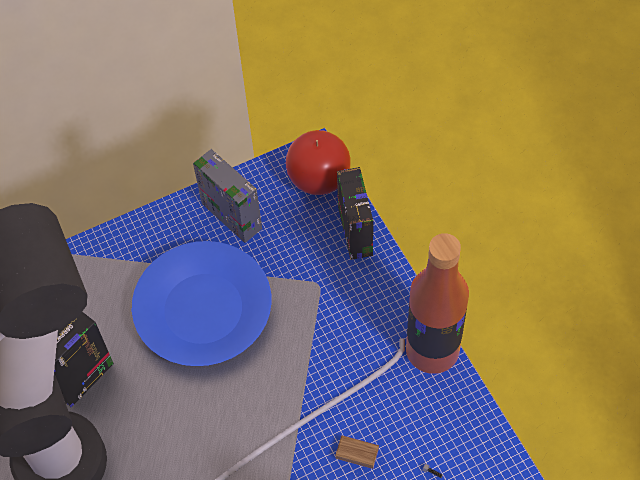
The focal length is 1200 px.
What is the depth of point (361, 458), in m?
1.27
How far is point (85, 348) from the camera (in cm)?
126.8
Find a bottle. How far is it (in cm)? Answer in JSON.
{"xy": [437, 308], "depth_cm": 120.1}
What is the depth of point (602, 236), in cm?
210.5
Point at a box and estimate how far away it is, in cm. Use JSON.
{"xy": [228, 195], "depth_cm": 134.9}
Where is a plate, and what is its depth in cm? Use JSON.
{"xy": [201, 303], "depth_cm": 137.5}
